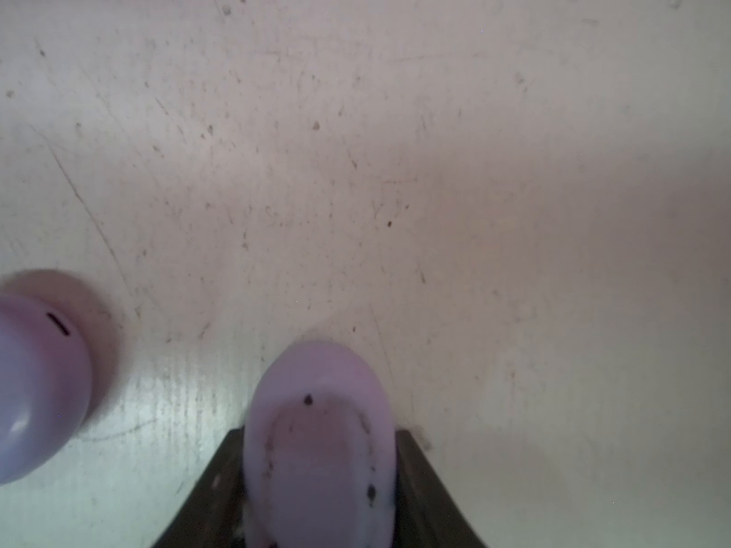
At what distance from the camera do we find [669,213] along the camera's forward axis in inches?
4.88

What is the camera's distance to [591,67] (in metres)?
0.119

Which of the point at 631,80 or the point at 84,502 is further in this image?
the point at 631,80

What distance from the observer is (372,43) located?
105 millimetres

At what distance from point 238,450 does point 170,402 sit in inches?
1.35

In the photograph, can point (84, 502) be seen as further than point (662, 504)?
No

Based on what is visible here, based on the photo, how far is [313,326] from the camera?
102mm

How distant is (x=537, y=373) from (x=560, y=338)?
0.046ft

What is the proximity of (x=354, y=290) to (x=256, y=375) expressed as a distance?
0.042m

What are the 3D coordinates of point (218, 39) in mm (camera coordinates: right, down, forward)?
(-48, -72, 95)

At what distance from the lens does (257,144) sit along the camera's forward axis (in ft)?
0.320

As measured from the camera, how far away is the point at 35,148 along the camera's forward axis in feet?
0.276

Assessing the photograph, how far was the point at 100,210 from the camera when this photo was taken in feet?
0.289

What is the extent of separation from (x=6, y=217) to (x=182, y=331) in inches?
2.54

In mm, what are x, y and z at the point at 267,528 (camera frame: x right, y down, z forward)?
(-23, 55, 69)

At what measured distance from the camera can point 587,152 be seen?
119 millimetres
